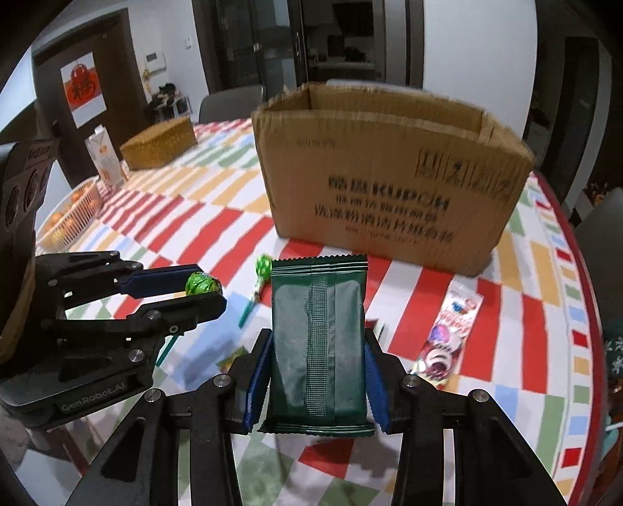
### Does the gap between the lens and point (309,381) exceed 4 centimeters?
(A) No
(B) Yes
B

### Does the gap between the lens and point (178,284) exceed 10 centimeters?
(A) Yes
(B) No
A

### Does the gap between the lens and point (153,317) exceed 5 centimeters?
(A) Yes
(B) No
A

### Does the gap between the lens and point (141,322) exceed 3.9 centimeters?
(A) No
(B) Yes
B

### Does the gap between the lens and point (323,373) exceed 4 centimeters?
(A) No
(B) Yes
B

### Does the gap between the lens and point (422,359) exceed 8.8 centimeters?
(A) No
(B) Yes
B

